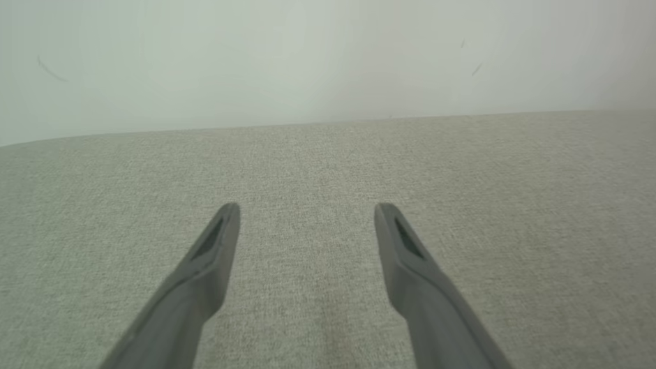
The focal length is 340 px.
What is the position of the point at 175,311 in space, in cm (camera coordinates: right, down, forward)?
(-3.0, 2.5, 6.6)

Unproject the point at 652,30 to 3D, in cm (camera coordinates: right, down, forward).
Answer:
(48.5, -23.0, 51.0)

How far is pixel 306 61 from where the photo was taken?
1.422 ft

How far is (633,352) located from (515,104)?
46.9cm

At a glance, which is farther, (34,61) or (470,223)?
(34,61)

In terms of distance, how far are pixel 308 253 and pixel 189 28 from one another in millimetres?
339

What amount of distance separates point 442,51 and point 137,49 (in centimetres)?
39.2

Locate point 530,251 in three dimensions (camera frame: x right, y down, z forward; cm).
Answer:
(10.7, 3.5, 18.6)

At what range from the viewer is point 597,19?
48.2 centimetres

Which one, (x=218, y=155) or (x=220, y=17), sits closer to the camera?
(x=218, y=155)

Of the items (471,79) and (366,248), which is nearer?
(366,248)

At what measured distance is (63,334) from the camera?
0.447ft

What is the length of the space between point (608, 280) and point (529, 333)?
6.1cm

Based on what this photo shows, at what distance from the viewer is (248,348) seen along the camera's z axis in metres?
0.136

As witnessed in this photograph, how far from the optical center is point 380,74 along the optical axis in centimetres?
46.7

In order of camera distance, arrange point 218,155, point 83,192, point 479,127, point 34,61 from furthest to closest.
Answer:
point 34,61 > point 479,127 > point 218,155 > point 83,192

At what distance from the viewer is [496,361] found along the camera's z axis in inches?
2.35

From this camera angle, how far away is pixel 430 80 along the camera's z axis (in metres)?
0.486

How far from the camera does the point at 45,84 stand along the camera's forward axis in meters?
0.384

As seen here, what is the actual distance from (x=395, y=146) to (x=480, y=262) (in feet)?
0.409

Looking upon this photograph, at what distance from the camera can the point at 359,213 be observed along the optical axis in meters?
0.204

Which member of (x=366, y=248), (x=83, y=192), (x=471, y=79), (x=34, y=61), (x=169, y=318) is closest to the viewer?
(x=169, y=318)

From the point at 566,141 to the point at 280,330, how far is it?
292mm
